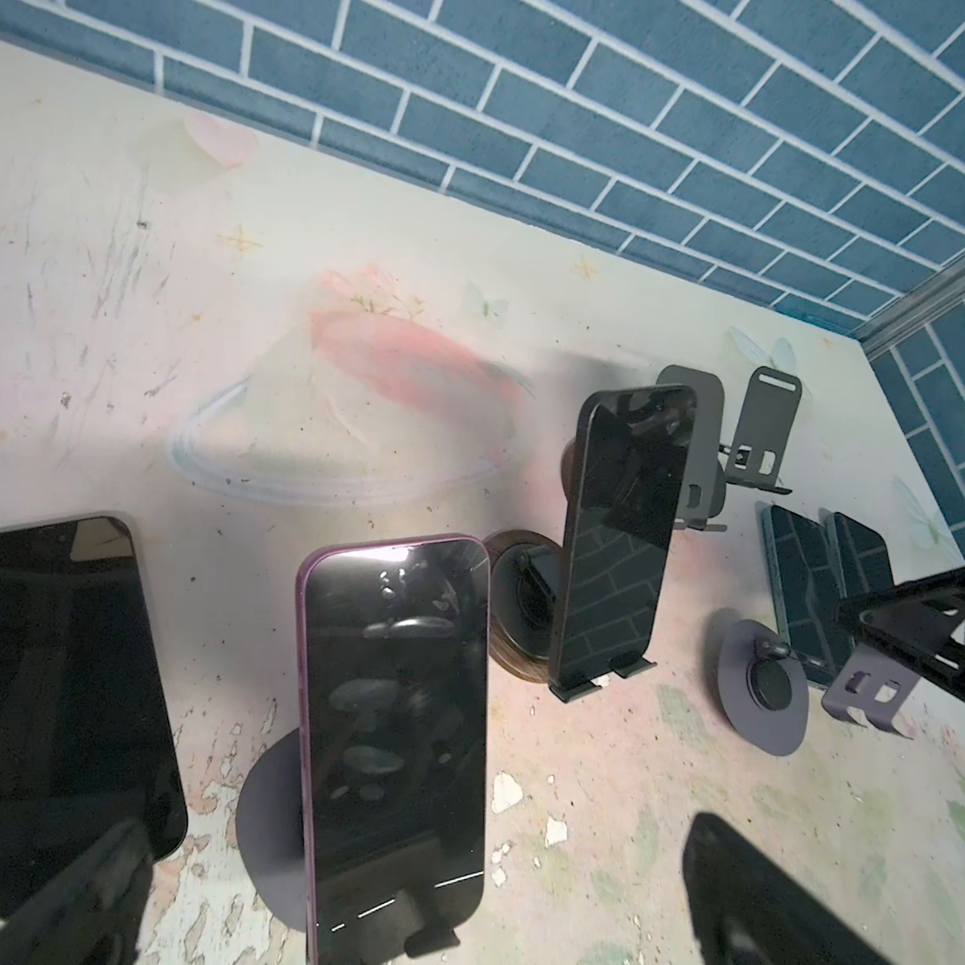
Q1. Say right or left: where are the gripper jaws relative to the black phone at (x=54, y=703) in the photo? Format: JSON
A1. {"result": "right"}

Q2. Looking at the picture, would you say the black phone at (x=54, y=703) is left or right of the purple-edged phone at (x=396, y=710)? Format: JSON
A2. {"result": "left"}

